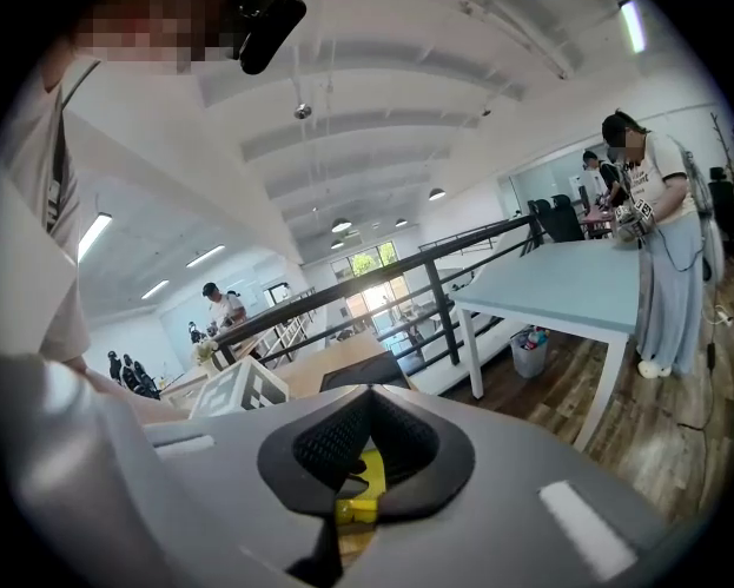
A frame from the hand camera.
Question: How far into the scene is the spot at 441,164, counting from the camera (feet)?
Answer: The spot at 441,164 sits about 16.4 feet away.

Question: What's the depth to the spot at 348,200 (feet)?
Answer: Around 18.1 feet.

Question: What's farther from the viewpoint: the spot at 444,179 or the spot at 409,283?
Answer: Probably the spot at 409,283.

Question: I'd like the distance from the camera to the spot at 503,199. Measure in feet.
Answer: 12.7 feet, roughly.

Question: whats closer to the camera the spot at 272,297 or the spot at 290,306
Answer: That would be the spot at 290,306.

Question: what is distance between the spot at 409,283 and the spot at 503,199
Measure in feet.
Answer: About 17.8 feet, straight-line.

